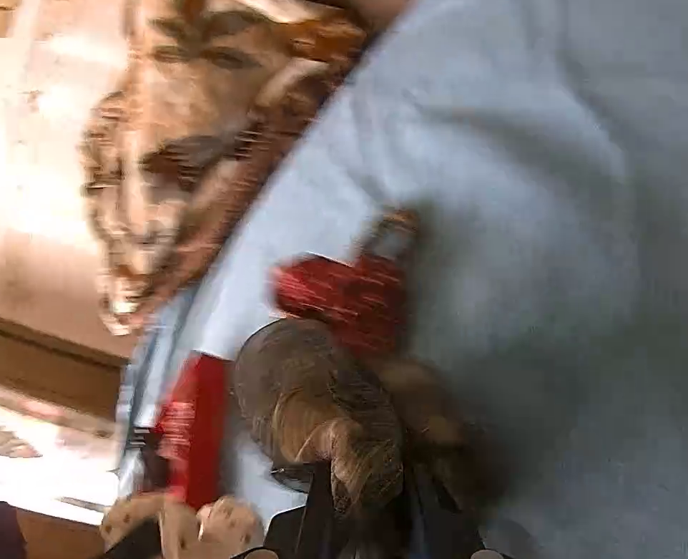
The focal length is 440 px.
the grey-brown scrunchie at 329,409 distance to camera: 0.119 m
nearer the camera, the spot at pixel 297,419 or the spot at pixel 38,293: the spot at pixel 297,419
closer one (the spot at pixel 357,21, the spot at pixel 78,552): the spot at pixel 357,21
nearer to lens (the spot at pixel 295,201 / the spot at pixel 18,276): the spot at pixel 295,201
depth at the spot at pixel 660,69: 0.130 m
